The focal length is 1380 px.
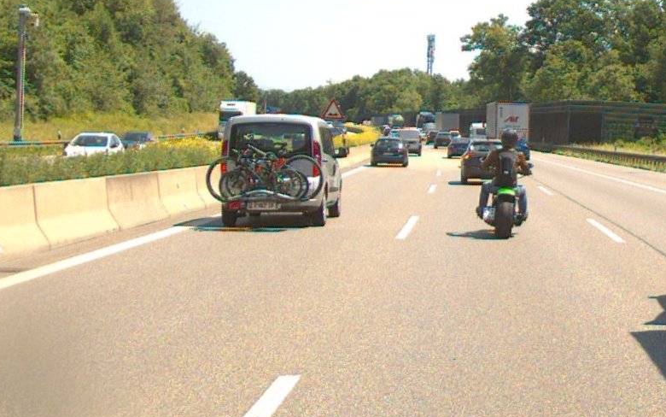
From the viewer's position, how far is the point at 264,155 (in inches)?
889

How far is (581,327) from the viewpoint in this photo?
443 inches

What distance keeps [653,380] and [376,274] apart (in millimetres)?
7005

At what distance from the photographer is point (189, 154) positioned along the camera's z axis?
31991mm

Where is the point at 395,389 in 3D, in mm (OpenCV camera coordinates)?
(391, 1055, 8555)

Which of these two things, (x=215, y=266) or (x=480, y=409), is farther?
(x=215, y=266)

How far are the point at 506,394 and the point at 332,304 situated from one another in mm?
4698

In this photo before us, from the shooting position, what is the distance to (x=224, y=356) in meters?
9.85

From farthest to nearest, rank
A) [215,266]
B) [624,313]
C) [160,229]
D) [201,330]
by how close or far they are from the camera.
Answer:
[160,229]
[215,266]
[624,313]
[201,330]

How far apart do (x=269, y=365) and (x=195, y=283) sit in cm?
533

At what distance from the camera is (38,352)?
10.2m

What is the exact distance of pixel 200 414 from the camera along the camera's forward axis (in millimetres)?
7880

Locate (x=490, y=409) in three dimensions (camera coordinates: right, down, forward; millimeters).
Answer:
(891, 1086, 7815)

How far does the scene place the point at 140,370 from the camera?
9.41 m

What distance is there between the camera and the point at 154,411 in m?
7.96

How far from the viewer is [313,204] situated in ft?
74.7

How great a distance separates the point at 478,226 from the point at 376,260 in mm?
7186

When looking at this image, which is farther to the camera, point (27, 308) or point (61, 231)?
point (61, 231)

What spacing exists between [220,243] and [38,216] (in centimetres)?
264

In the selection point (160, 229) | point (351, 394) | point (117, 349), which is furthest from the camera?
point (160, 229)

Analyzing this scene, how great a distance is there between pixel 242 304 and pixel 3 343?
284 centimetres

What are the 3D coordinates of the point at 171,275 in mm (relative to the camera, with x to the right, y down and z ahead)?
(-1763, 698, 15713)

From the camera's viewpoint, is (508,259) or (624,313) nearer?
(624,313)
